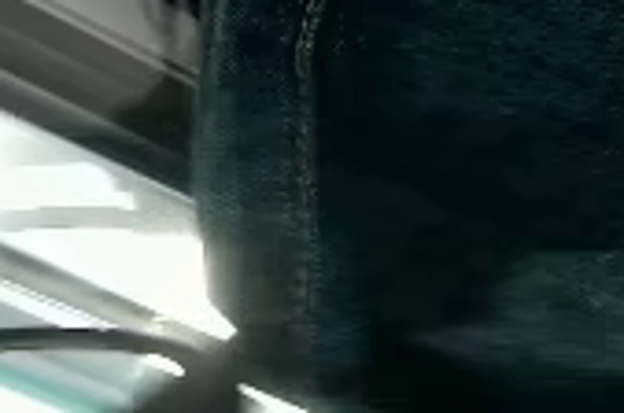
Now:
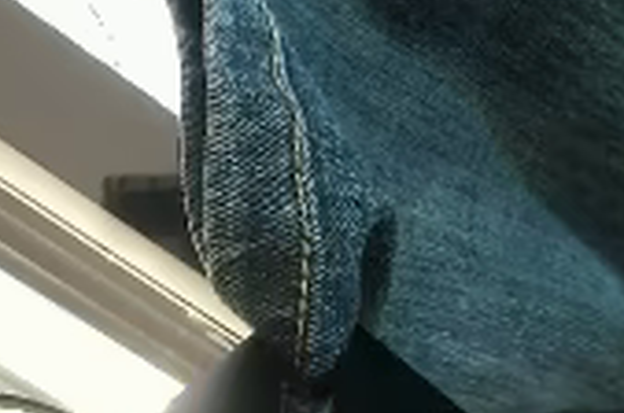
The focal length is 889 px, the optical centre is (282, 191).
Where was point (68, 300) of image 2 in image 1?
[162, 170]
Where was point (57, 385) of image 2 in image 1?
[165, 295]
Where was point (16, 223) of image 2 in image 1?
[61, 60]
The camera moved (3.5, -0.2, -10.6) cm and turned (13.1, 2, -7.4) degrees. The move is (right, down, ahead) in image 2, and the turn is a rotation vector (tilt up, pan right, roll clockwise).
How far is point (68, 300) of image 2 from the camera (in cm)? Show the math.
Same point in image 1: (162, 170)
Lens distortion: small
Without the rotation = (162, 170) rotated by (-13.1, -2, 7.4) degrees = (118, 358)
Disparity in y = 358 - 300 = 58 px
Pixels from centre = 358 - 191 = 167 px
Depth = (focal length * move down - pixels from centre * move ahead) / disparity = (889 * (-0.2) - 167 * (-10.6)) / 58 = (-177.8 - (-1770.2)) / 58 = 1592.4 / 58 = 27.5 cm
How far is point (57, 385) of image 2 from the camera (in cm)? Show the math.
Same point in image 1: (165, 295)
Lens distortion: small
Without the rotation = (165, 295) rotated by (-13.1, -2, 7.4) degrees = (99, 492)
Disparity in y = 492 - 385 = 107 px
Pixels from centre = 492 - 191 = 301 px
Depth = (focal length * move down - pixels from centre * move ahead) / disparity = (889 * (-0.2) - 301 * (-10.6)) / 107 = (-177.8 - (-3190.6)) / 107 = 3012.8 / 107 = 28.2 cm
